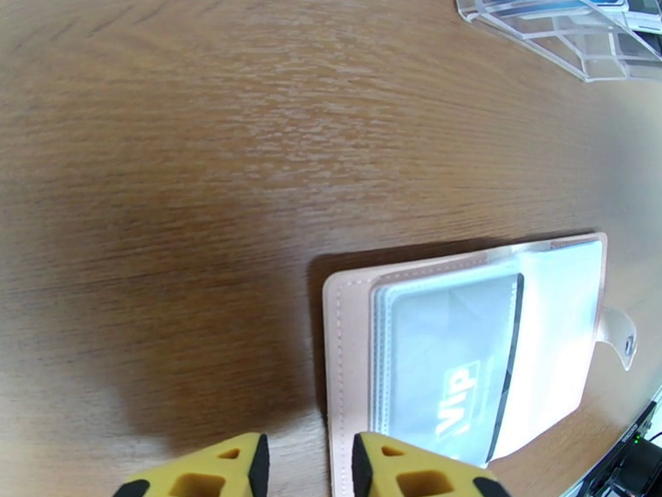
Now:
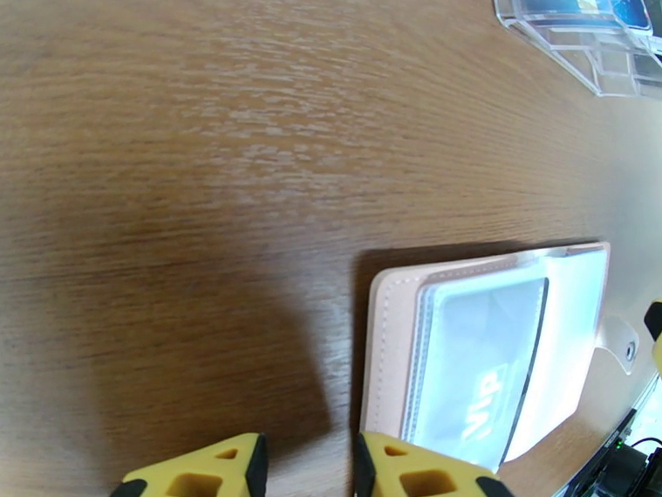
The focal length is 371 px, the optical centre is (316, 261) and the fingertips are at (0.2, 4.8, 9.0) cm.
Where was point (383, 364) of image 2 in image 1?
[342, 360]
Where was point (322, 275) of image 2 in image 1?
[278, 279]
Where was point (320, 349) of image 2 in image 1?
[282, 346]
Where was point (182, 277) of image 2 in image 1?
[155, 285]
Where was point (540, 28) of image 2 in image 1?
[507, 18]
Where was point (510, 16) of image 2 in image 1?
[472, 10]
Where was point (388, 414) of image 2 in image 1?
[353, 406]
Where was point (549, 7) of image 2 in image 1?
out of view
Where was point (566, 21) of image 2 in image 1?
[533, 7]
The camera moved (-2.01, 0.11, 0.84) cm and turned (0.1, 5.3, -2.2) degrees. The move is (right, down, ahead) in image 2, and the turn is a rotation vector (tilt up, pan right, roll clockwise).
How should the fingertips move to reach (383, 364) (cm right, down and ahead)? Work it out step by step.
Match in image 1: (342, 360)
Lens distortion: small
Without the rotation = (342, 360) rotated by (-0.1, -5.3, 2.2) degrees = (304, 361)
Parallax in x = 304 − 383 = -79 px
Pixels from centre = 304 − 316 = -12 px
Depth = (focal length × move right − pixels from centre × move ahead) / parallax = (371 × (-2.01) − (-12) × 0.84) / (-79) = (-745.71 − (-10.08)) / (-79) = -735.63 / (-79) = 9.3 cm
Right of the camera = (x − centre x) × depth / focal length = (383 − 316) × 9.3 / 371 = 1.7 cm
Down from the camera = (y − centre y) × depth / focal length = (364 − 261) × 9.3 / 371 = 2.6 cm
Offset = (right, down, depth) − fingertips = (1.7, 2.6, 9.3) − (0.2, 4.8, 9.0) = (1.5, -2.2, 0.3) cm
Between the fingers? maybe
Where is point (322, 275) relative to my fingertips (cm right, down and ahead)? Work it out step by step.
Match in image 1: (278, 279)
Lens distortion: small
Without the rotation = (278, 279) rotated by (-0.1, -5.3, 2.2) degrees = (242, 278)
Parallax in x = 242 − 322 = -80 px
Pixels from centre = 242 − 316 = -74 px
Depth = (focal length × move right − pixels from centre × move ahead) / parallax = (371 × (-2.01) − (-74) × 0.84) / (-80) = (-745.71 − (-62.16)) / (-80) = -683.55 / (-80) = 8.5 cm
Right of the camera = (x − centre x) × depth / focal length = (322 − 316) × 8.5 / 371 = 0.1 cm
Down from the camera = (y − centre y) × depth / focal length = (275 − 261) × 8.5 / 371 = 0.3 cm
Offset = (right, down, depth) − fingertips = (0.1, 0.3, 8.5) − (0.2, 4.8, 9.0) = (-0.1, -4.5, -0.5) cm
Between the fingers? no
